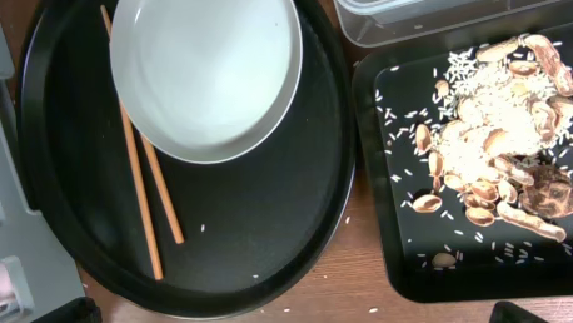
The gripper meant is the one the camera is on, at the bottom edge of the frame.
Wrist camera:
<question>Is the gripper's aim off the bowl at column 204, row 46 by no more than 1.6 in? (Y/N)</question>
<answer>N</answer>
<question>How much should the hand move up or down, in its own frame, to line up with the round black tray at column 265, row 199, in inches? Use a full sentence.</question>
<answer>For the arm to point straight at the round black tray at column 265, row 199, its up/down shift in the tool frame is 4.1 in down.</answer>
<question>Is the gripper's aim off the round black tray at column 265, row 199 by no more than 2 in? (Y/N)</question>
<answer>N</answer>
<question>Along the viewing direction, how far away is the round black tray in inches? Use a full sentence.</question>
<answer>The z-distance from the camera to the round black tray is 14.5 in.</answer>
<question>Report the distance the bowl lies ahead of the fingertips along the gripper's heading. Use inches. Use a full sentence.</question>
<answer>In the pointing direction, the distance still to close between the jaws and the bowl is 12.0 in.</answer>
